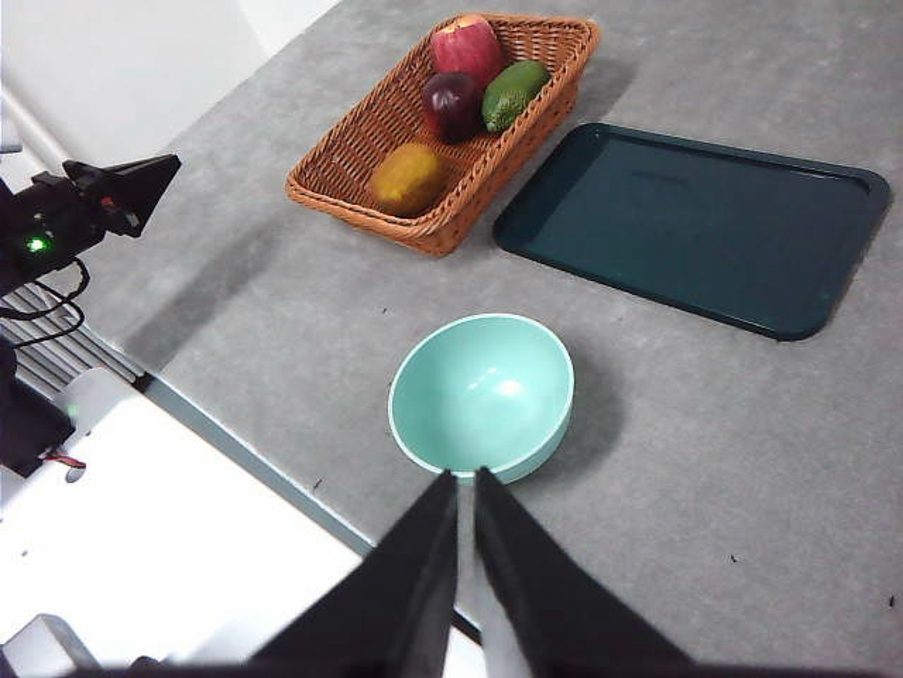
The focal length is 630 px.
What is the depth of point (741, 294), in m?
0.44
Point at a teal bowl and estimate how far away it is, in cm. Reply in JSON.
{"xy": [481, 394], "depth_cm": 45.3}
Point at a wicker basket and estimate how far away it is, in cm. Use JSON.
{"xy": [328, 180], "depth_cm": 61.6}
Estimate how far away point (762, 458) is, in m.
0.38
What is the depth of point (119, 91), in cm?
138.3
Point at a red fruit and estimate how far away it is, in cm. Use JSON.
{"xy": [466, 45], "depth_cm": 62.1}
